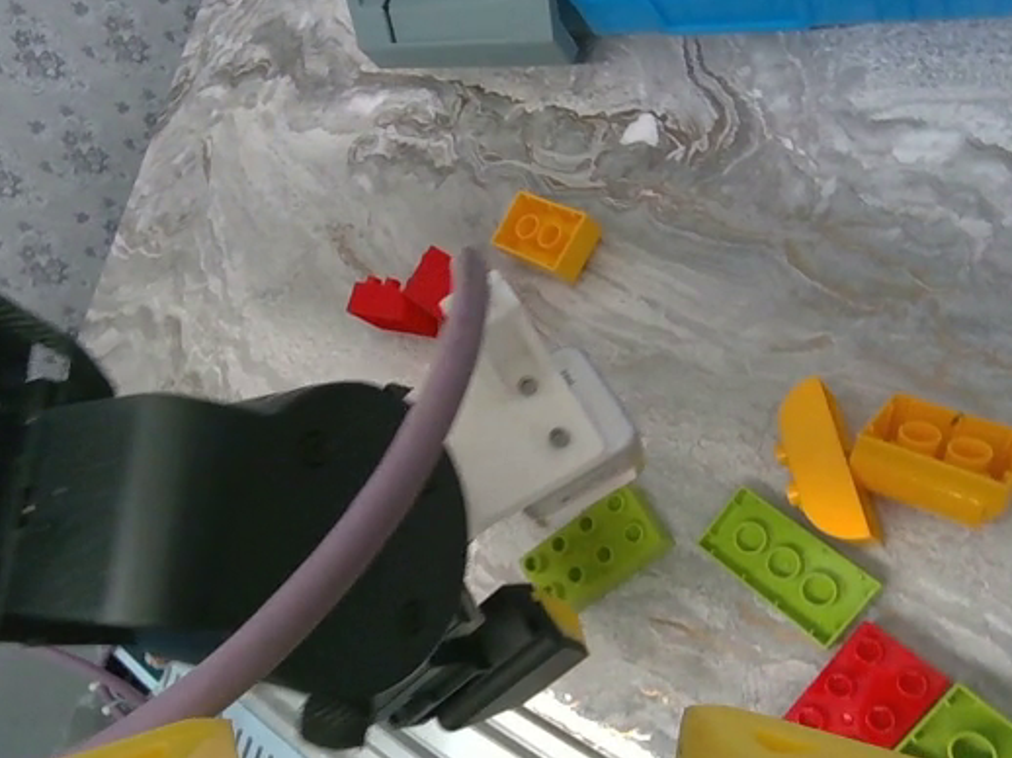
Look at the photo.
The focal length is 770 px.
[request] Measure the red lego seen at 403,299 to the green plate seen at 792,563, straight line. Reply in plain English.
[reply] It's about 24.3 cm.
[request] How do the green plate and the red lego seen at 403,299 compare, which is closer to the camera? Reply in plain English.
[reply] The nearer one is the green plate.
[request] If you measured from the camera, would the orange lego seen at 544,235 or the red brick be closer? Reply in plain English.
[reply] Closer: the red brick
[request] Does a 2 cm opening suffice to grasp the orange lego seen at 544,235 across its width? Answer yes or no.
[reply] No
